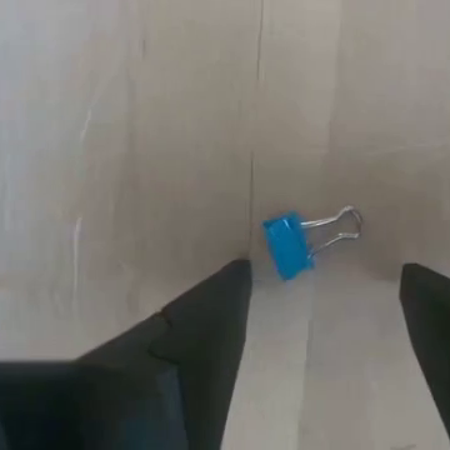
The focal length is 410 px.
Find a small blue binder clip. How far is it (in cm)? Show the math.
Location: (293, 251)
Edge pixels: (270, 253), (361, 219)
Apparent size = √((361 - 270)² + (253 - 219)²) = 97 px
Actual size ≈ 2.4 cm
Distance = focal length · actual size / apparent size = 410 · 2.4 / 97 = 10.1 cm
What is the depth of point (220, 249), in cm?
10.2
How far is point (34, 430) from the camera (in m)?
0.037
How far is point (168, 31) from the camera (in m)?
0.083
